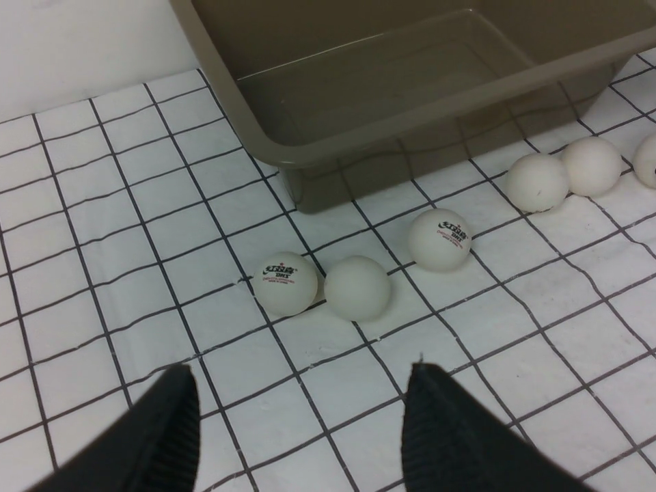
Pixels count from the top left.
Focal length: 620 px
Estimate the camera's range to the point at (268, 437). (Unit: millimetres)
336 mm

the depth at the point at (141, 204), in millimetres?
443 mm

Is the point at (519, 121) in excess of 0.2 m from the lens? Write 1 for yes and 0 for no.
1

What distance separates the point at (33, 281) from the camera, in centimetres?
40.2 cm

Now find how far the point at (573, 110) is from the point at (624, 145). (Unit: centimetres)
4.8 cm

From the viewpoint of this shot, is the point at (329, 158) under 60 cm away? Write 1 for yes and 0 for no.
1

